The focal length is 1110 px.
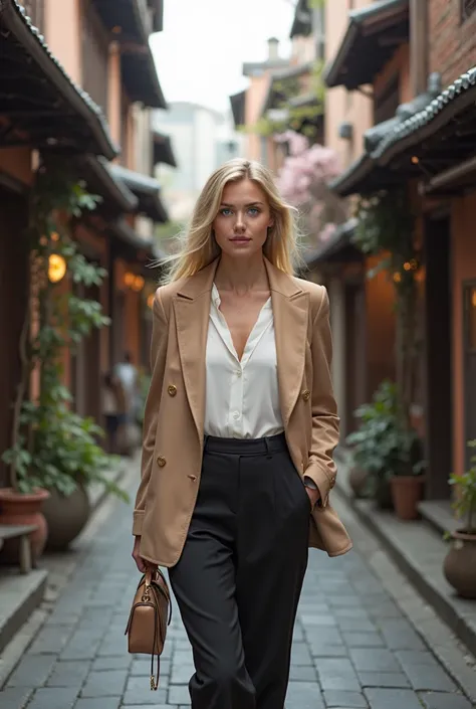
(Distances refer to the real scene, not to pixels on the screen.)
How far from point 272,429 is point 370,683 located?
253 cm

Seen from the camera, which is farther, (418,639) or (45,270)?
(45,270)

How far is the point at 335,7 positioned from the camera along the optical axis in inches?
740

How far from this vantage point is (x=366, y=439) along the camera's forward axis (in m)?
11.0

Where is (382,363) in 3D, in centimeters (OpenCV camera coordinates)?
(209, 13, 1612)

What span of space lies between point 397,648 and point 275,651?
2.99 meters

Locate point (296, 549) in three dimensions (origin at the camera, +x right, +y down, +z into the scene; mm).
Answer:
(187, 619, 3531)

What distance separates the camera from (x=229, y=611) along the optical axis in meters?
3.31

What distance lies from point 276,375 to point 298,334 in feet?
0.56

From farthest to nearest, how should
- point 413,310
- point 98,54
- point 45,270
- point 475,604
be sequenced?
point 98,54, point 413,310, point 45,270, point 475,604

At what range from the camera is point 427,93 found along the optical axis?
9680 millimetres

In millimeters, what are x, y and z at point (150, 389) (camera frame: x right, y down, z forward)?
(-289, 116, 3654)

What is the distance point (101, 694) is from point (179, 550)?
7.30 feet

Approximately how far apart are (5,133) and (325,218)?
14.4 metres

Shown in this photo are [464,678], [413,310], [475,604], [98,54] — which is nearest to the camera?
[464,678]

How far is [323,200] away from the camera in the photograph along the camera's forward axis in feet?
70.9

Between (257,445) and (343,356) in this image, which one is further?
(343,356)

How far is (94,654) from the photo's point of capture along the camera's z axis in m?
6.13

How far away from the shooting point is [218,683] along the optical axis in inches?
125

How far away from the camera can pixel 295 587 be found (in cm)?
358

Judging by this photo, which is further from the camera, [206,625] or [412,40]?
[412,40]

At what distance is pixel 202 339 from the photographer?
3539 mm

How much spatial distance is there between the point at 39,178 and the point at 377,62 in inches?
232
